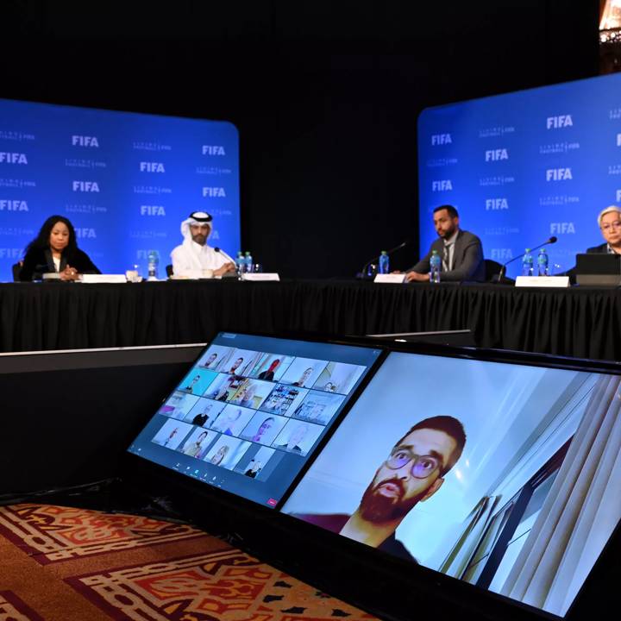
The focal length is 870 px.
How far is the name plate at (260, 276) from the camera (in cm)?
611.3
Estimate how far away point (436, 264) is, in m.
5.418
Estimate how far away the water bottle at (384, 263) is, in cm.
588.3
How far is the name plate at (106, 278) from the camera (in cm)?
535.5
